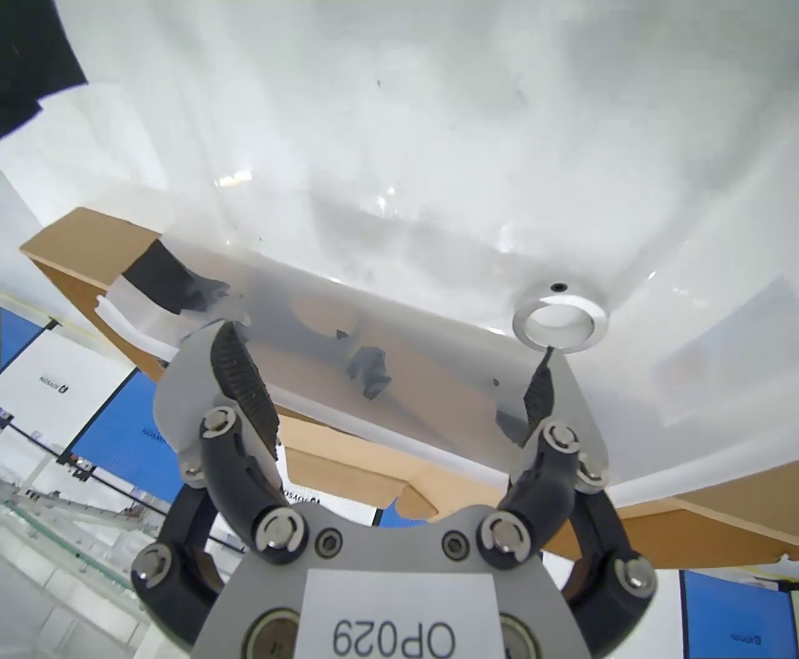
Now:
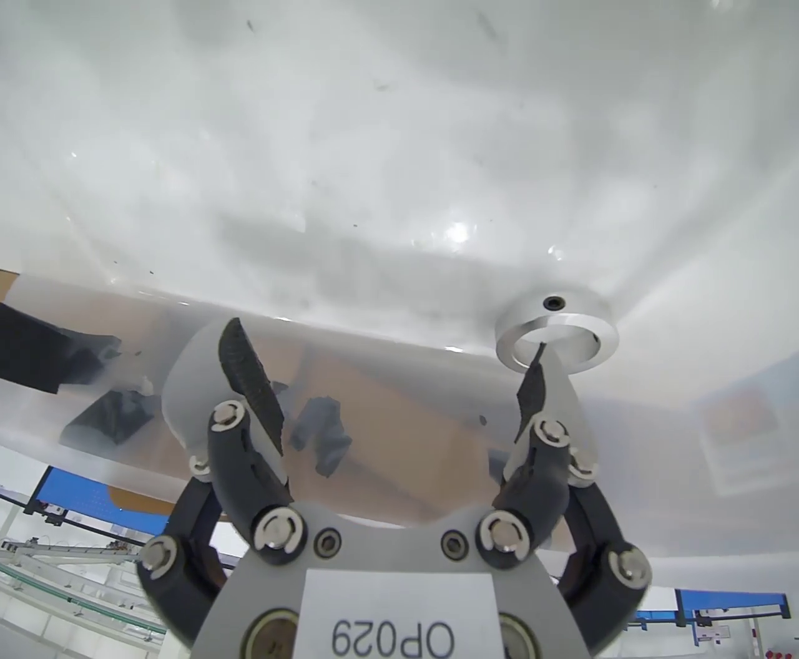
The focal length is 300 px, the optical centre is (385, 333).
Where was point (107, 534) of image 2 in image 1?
[126, 495]
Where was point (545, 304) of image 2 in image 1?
[553, 288]
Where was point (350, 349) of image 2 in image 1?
[397, 316]
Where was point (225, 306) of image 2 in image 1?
[307, 272]
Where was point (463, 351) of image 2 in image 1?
[487, 329]
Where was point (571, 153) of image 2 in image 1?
[572, 177]
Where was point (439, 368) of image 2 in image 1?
[466, 340]
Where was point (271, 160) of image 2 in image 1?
[371, 166]
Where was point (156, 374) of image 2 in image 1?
[252, 312]
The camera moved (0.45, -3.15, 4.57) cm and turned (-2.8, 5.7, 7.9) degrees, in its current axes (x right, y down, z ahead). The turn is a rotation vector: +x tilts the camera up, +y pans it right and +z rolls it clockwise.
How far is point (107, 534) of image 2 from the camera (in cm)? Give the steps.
Same point in image 1: (126, 495)
Lens distortion: too large to triangulate
Estimated depth ≈ 195.4 cm
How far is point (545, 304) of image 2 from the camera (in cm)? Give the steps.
Same point in image 1: (553, 288)
Lens distortion: small
Without the rotation = (553, 288) rotated by (2.8, -5.7, -7.9) degrees = (509, 256)
Disparity in y = 256 − 304 = -48 px
Pixels from centre = 256 − 333 = -77 px
Depth = (focal length × move down − pixels from centre × move ahead) / disparity = (300 × (-3.15) − (-77) × 4.57) / (-48) = (-945 − (-351.89)) / (-48) = -593.11 / (-48) = 12.4 cm
